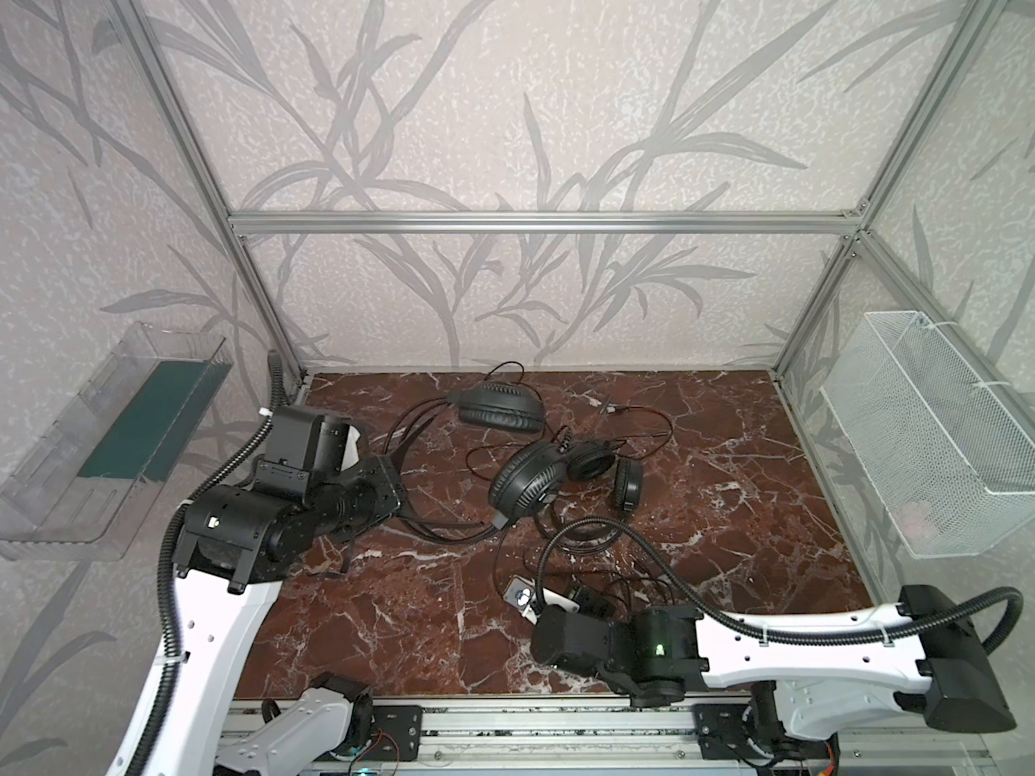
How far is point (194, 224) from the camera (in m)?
0.895
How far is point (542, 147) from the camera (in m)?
0.885
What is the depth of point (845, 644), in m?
0.443
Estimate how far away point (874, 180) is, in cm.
91.8
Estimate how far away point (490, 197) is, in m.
0.949
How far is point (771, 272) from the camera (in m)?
1.081
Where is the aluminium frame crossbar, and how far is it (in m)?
(240, 222), 0.957 m
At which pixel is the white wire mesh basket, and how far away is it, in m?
(941, 486), 0.790 m
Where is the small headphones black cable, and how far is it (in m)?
(611, 409), 1.151 m
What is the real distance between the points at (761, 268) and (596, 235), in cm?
36.5
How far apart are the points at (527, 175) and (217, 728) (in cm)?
89.4
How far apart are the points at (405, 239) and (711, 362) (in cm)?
79.6
